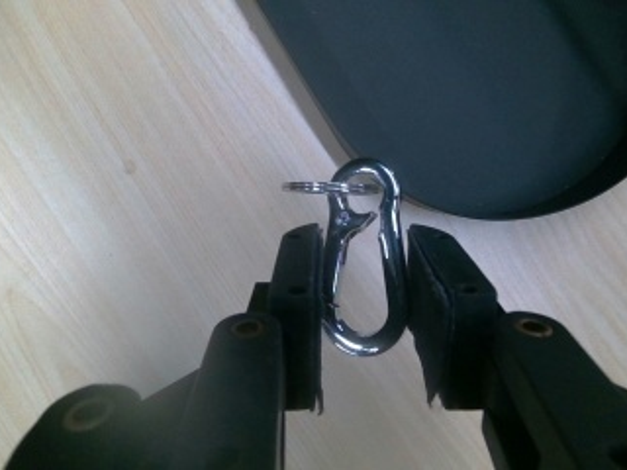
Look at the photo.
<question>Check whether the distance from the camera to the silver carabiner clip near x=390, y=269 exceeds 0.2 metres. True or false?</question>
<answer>false</answer>
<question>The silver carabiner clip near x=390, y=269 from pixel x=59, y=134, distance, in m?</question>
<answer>around 0.18 metres</answer>
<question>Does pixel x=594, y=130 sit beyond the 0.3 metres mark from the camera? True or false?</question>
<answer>false</answer>
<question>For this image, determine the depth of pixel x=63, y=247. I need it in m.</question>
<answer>around 0.20 metres</answer>
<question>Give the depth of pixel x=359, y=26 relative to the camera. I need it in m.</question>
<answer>around 0.19 metres</answer>
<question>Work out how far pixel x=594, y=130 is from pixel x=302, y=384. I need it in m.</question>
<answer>around 0.18 metres</answer>
